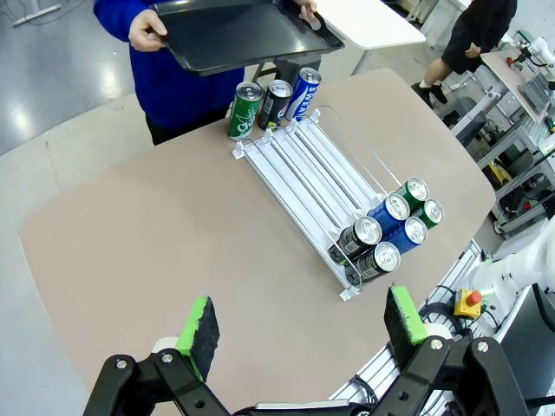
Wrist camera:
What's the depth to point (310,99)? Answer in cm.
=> 68 cm, roughly.
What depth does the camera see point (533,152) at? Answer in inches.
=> It's 60 in away.
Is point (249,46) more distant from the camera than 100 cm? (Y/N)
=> N
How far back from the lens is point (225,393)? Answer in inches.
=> Roughly 18 in from the viewpoint.
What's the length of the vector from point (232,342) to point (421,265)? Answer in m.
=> About 0.45 m.
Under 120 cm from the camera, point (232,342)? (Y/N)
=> Y
